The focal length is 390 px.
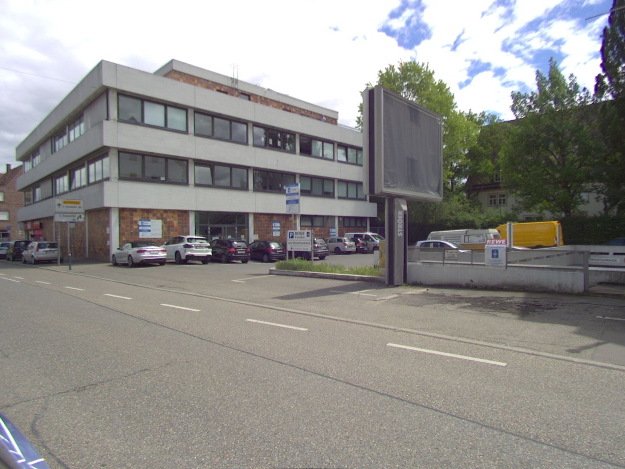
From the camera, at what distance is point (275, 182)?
37.7 metres

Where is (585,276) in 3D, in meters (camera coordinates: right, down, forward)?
(6.21, 0.92, 8.86)

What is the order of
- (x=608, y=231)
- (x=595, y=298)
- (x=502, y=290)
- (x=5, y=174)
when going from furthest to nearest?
(x=5, y=174) > (x=608, y=231) > (x=502, y=290) > (x=595, y=298)

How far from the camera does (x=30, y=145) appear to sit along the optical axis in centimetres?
4087

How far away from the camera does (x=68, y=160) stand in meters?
29.7

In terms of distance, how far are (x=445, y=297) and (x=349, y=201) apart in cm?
3155

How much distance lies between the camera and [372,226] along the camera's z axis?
47.5 m

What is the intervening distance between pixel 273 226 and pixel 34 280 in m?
20.2

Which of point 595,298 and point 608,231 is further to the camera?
point 608,231

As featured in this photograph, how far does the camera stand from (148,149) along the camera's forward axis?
25.6m

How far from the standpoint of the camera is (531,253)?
9576 millimetres

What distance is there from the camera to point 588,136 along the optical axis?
31.8 m

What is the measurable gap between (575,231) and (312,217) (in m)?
22.7

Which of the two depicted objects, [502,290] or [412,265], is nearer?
[502,290]

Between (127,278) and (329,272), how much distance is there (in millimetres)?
7953

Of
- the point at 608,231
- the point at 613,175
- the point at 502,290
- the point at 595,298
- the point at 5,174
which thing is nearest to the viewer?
the point at 595,298

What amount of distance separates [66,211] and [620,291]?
83.3ft

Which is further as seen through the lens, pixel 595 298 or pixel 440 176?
pixel 440 176

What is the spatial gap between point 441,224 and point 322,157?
47.9ft

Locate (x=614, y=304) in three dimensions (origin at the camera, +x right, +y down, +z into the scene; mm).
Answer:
(5726, 1290, 7388)

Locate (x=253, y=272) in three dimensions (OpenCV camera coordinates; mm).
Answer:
(-2507, 1585, 16489)

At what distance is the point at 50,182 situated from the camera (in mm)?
36238

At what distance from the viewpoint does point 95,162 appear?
27192mm
